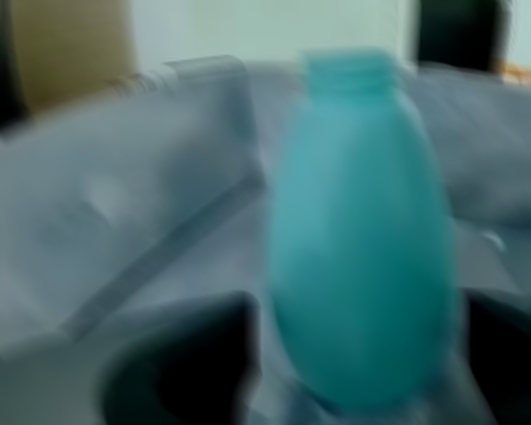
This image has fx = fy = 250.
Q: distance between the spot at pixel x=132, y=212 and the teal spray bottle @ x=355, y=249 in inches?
~7.8 inches

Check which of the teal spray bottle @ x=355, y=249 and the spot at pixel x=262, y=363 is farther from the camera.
the spot at pixel x=262, y=363

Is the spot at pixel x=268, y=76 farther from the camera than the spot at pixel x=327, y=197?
yes

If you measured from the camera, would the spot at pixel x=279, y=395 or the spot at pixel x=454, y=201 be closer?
the spot at pixel x=279, y=395

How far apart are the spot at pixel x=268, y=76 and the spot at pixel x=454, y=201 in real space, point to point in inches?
~8.6 inches

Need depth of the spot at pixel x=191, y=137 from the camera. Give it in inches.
~9.1 inches

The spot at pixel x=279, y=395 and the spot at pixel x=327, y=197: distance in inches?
~5.0 inches

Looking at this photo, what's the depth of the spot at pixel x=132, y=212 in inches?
~8.4 inches

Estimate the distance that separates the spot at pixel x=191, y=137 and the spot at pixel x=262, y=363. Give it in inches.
~7.3 inches

